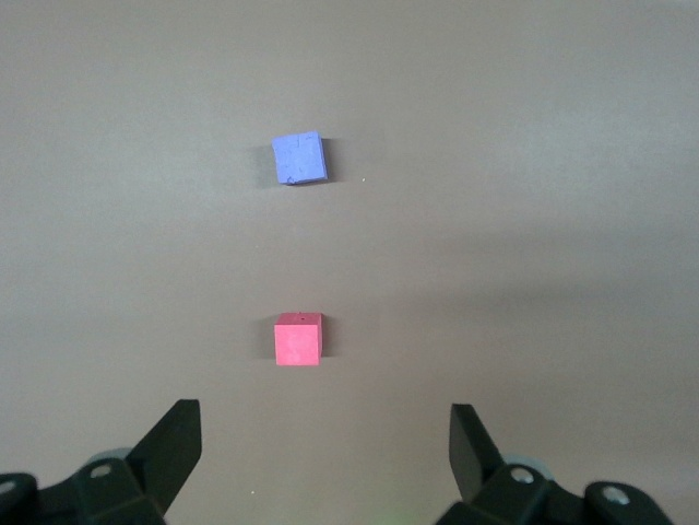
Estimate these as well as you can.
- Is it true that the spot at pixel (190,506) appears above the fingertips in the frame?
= no
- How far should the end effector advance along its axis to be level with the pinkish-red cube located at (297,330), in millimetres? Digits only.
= 426
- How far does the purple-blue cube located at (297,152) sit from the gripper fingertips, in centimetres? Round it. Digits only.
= 44
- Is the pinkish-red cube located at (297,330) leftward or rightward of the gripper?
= left
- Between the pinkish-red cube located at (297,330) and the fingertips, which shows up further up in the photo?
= the pinkish-red cube located at (297,330)
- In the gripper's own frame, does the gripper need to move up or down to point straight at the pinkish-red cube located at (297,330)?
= down
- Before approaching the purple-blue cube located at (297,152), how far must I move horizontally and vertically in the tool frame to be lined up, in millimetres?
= left: 62, up: 175
